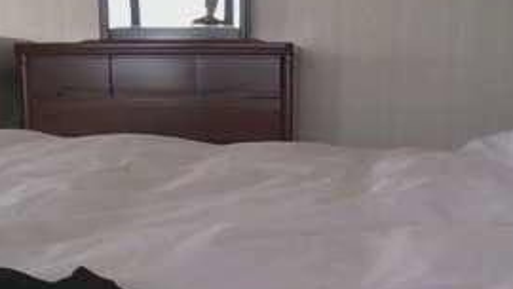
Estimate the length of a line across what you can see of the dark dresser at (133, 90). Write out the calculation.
Real size ≈ 112.6 cm
Edge pixels: (21, 90), (291, 90)
Apparent size = 291 - 21 = 270 px
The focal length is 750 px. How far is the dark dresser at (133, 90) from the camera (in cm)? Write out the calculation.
Distance = focal length * real size / apparent size = 750 * 112.6 / 270 = 312.8 cm
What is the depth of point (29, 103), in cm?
310.1
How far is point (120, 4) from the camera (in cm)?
342.1
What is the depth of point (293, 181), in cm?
103.0
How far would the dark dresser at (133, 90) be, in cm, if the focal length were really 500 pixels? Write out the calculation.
Distance = focal length * real size / apparent size = 500 * 112.6 / 270 = 208.5 cm
